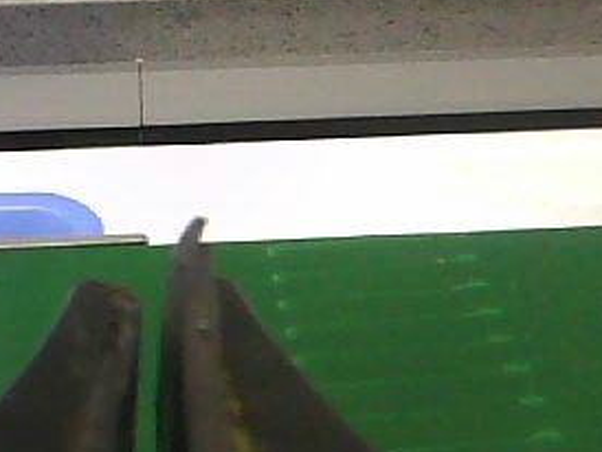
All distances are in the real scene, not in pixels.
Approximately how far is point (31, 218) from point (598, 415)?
269 millimetres

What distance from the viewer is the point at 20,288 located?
41.2 centimetres

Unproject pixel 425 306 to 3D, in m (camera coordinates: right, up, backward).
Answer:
(0.045, -0.029, -0.418)

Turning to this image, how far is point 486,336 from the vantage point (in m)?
0.406

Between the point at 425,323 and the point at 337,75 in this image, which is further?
the point at 337,75

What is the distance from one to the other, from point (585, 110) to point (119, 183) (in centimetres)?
27.8

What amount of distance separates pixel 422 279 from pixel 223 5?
222 millimetres

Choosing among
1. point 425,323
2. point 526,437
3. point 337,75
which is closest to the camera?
point 526,437

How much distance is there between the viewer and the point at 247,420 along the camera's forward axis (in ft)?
0.285

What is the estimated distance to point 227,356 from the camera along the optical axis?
9.8 cm

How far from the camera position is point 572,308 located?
42.0cm

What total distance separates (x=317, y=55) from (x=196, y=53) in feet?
0.226

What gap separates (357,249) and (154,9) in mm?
208

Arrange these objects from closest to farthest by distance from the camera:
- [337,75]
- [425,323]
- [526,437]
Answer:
[526,437], [425,323], [337,75]

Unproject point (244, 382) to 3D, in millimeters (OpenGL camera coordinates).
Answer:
(-5, -13, -93)

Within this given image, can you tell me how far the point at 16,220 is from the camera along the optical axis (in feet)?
1.683

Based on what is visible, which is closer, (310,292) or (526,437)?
(526,437)

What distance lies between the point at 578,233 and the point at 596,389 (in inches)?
3.40

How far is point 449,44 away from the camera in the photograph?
0.616m

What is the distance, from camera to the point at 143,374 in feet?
0.906

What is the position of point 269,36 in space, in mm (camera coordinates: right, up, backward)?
(-17, 105, -596)

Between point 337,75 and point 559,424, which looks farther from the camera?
point 337,75

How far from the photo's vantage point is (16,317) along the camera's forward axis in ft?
1.313
